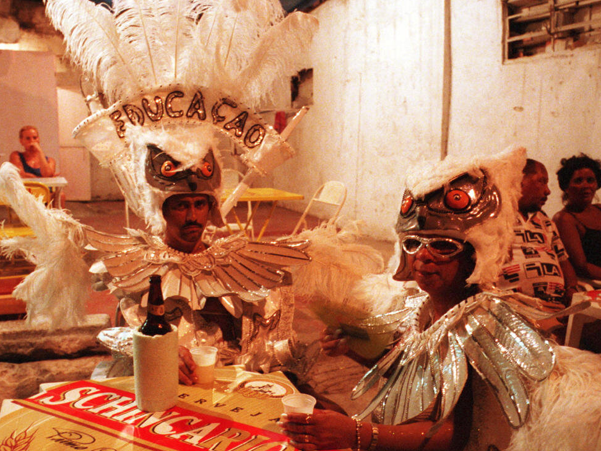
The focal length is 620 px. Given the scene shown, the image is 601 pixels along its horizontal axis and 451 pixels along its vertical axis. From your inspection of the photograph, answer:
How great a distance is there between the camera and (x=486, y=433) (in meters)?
1.67

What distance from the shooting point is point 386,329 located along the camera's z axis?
220cm

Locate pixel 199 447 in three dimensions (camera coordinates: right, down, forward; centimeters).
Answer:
(-27, 58, 162)

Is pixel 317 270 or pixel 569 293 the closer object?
pixel 317 270

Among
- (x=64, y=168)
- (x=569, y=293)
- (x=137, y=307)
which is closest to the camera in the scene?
(x=137, y=307)

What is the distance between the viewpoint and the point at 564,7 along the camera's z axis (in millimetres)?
5870

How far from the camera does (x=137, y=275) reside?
8.19 feet

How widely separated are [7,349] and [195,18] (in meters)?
2.34

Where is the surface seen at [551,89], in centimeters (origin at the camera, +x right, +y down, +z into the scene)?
(239, -129, 599)

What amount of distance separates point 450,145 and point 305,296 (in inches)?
214

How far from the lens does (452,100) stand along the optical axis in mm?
7564

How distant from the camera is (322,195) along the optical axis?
7.03 meters

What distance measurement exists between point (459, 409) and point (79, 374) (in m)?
2.94

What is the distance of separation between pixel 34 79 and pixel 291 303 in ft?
30.6

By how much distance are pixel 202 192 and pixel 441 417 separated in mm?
1407

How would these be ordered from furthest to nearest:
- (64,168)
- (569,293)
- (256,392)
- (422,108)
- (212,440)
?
(64,168) → (422,108) → (569,293) → (256,392) → (212,440)

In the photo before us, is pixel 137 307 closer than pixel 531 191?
Yes

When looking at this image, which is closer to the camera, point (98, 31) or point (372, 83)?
point (98, 31)

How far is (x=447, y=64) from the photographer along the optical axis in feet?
24.8

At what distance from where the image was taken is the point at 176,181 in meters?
2.53

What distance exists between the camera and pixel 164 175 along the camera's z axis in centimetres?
254

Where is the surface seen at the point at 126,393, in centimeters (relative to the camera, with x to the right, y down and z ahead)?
(-56, 54, 200)

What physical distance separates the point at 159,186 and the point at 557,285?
2.32m
